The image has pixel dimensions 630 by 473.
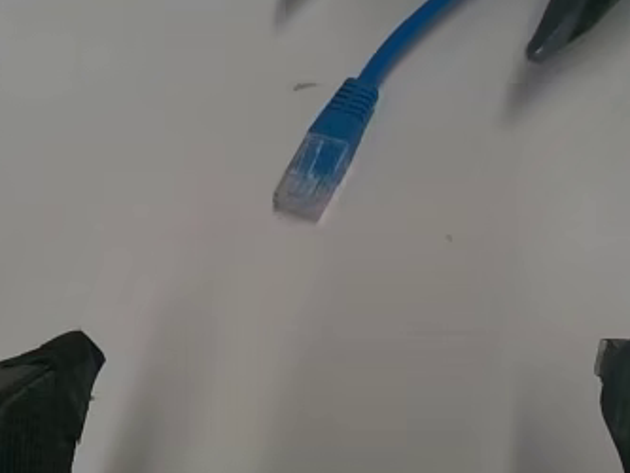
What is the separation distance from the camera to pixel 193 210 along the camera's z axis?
183 mm

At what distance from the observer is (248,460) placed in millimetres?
143

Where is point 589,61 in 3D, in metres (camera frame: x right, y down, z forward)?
(0.069, -0.044, 0.195)

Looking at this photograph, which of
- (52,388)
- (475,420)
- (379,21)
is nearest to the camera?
(52,388)

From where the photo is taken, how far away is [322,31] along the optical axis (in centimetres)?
21.6

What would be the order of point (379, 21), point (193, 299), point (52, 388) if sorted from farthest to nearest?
point (379, 21)
point (193, 299)
point (52, 388)

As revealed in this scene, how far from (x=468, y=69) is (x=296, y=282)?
0.076 m

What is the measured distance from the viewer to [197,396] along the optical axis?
0.502 ft

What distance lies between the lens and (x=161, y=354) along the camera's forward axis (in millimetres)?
160

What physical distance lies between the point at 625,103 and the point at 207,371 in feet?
0.389

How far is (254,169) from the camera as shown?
0.619 ft

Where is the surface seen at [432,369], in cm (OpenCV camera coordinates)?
(2.3, 2.7, 15.0)

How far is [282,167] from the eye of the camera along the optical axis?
188 mm

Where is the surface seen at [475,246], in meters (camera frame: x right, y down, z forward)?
(0.035, 0.003, 0.167)

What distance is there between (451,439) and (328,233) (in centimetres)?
5.7

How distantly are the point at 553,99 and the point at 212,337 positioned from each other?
0.102 meters

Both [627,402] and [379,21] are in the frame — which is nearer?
[627,402]

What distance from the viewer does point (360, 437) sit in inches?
5.64

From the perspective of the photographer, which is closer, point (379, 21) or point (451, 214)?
point (451, 214)

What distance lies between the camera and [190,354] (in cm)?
15.9

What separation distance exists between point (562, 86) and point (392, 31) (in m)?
0.049

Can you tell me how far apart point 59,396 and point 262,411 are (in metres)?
0.068
